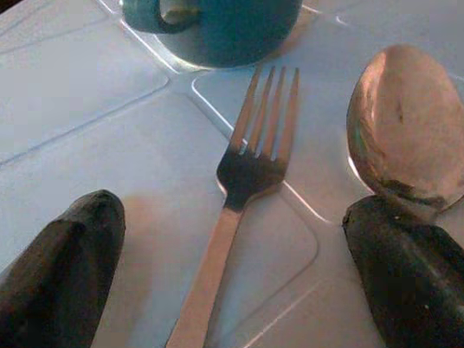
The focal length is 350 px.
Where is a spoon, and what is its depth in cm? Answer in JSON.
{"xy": [412, 125], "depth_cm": 10.8}
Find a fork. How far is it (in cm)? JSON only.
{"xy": [225, 210], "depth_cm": 10.8}
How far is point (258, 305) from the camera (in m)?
0.091
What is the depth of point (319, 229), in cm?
10.4
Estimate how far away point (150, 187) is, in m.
0.118
